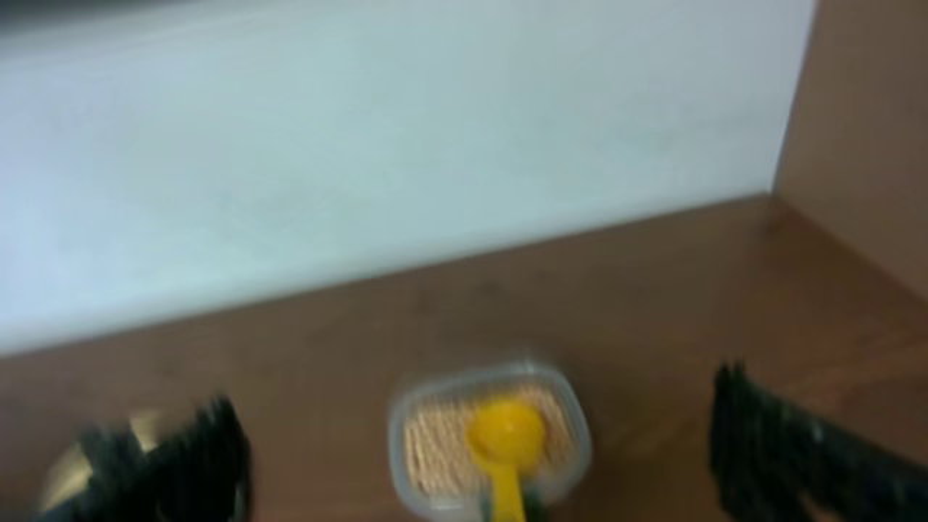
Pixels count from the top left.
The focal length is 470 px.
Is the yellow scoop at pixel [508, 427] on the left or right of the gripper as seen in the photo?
right

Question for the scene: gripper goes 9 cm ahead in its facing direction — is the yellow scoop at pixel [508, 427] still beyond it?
yes

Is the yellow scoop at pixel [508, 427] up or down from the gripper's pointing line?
down

